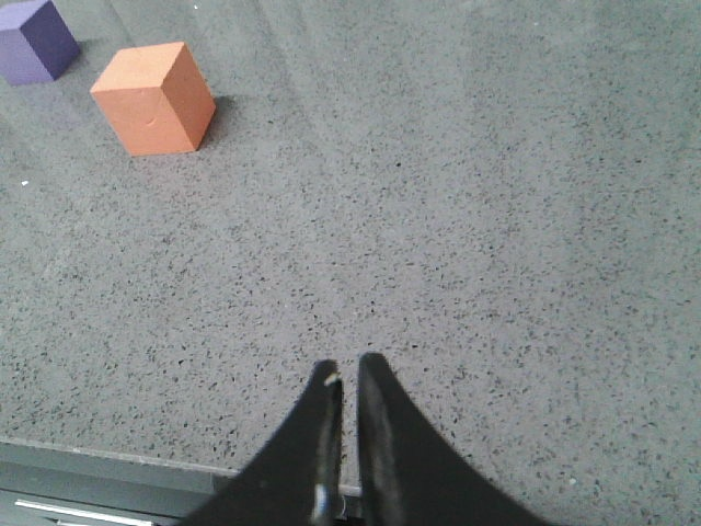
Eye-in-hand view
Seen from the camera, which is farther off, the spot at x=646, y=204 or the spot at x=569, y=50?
the spot at x=569, y=50
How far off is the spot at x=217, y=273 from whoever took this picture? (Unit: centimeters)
34.5 centimeters
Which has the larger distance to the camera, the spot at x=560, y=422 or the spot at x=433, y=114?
the spot at x=433, y=114
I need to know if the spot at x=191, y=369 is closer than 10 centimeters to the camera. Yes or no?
no
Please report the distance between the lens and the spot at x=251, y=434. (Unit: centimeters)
26.9 centimeters
